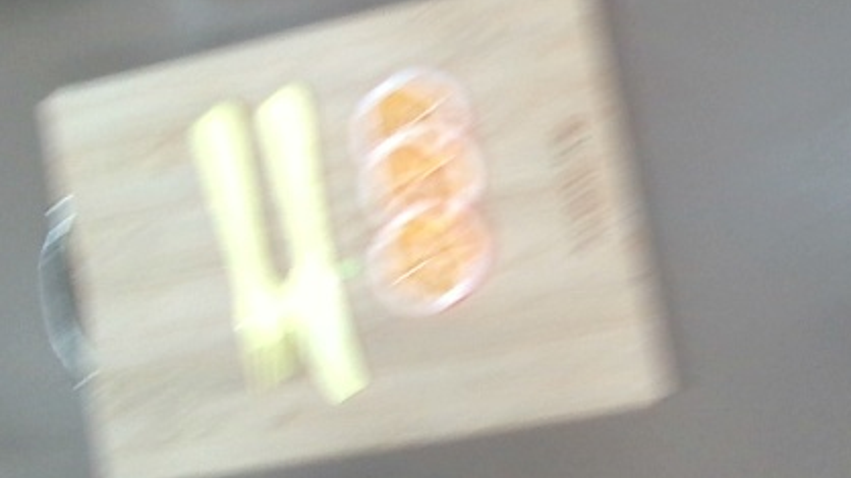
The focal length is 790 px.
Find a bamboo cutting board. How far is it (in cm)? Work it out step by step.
Position in the image: (558, 340)
Opposite edges: (75, 278), (632, 179)
Apparent span = sqrt((632 - 75)**2 + (278 - 179)**2) = 566 px
Physical span ~ 33.3 cm
Depth = focal length * physical span / apparent span = 790 * 33.3 / 566 = 46.5 cm
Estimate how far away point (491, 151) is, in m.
0.437
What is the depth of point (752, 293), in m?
0.425
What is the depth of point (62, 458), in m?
0.477
